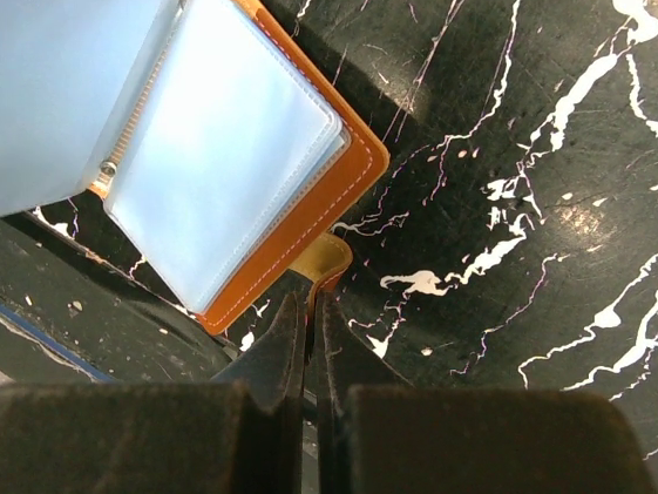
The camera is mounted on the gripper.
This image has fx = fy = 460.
closer to viewer the surface at [494, 243] vs the surface at [598, 36] = The surface at [598, 36]
depth at the surface at [439, 73] = 0.128 meters
camera depth of the surface at [55, 107] = 0.129 meters
depth at the surface at [446, 185] = 0.142 meters
the surface at [131, 144] z-depth = 0.155 meters
the surface at [199, 126] distance from lens = 0.140 meters
the surface at [199, 126] to the surface at [131, 144] straight line = 0.032 meters
